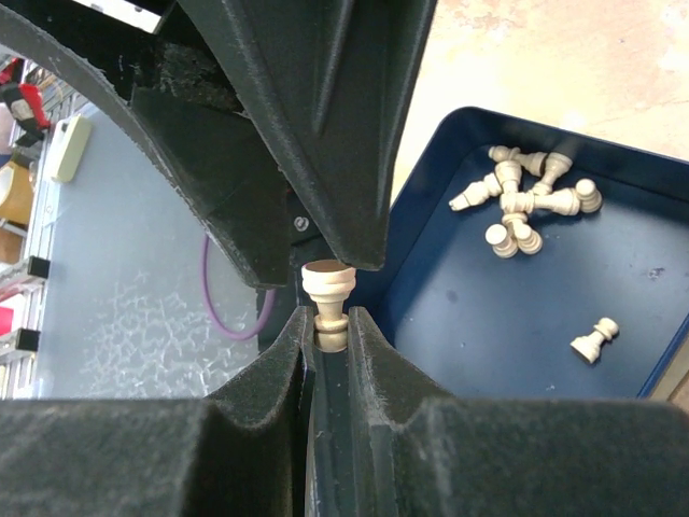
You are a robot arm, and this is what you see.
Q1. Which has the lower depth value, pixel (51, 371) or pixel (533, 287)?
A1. pixel (533, 287)

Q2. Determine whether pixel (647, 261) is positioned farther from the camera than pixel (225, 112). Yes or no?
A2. yes

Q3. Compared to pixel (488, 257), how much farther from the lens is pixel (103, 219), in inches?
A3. 11.6

